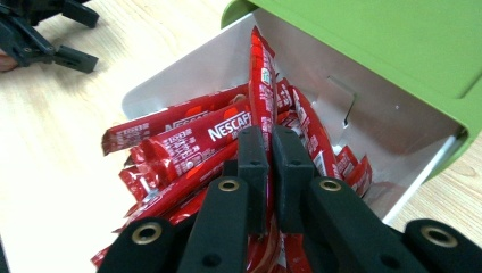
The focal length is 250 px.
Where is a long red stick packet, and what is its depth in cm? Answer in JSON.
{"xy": [174, 150], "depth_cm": 13.3}
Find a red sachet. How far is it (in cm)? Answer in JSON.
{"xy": [318, 146], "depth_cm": 13.4}
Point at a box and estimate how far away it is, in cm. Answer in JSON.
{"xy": [402, 122], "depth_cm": 15.7}
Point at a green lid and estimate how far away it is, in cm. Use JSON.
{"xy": [412, 39], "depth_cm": 13.1}
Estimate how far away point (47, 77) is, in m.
0.31
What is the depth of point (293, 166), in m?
0.07
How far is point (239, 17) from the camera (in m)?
0.16
